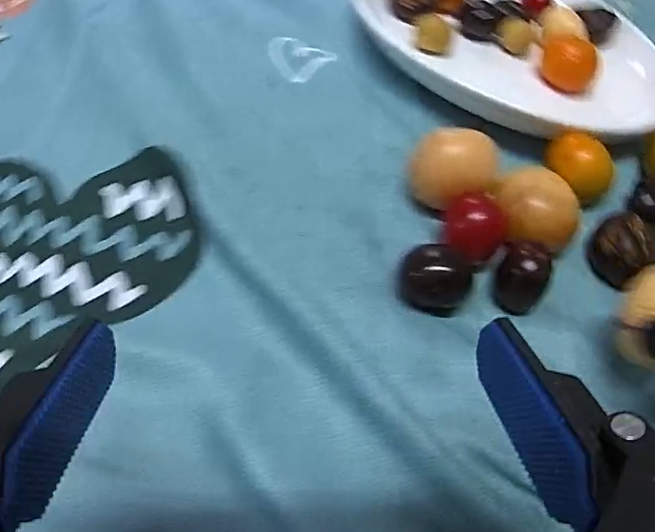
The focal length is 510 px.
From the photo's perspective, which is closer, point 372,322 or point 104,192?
point 372,322

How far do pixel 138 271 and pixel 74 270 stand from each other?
0.098 ft

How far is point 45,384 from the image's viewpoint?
8.4cm

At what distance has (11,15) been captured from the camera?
0.327 meters

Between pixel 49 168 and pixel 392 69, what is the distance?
0.718 ft

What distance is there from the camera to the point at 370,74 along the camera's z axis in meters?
0.303

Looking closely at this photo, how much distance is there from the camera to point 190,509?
0.498 feet

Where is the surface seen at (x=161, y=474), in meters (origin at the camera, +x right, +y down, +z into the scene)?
(-0.055, 0.074, 0.158)

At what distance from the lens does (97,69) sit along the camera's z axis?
0.935 feet

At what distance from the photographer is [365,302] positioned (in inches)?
8.23

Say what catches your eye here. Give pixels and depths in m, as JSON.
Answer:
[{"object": "plate", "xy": [615, 81], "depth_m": 0.328}, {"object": "blue patterned cloth", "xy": [210, 90], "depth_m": 0.282}]

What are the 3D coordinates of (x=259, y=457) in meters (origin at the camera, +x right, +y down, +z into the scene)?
(-0.022, 0.067, 0.165)

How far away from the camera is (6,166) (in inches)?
9.08

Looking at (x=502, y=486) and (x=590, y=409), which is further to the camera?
(x=502, y=486)

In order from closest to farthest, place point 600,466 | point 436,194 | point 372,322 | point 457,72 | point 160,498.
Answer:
point 600,466 < point 160,498 < point 372,322 < point 436,194 < point 457,72

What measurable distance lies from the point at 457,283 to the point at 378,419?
62 millimetres

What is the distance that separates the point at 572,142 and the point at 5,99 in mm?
340

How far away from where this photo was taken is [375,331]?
201mm
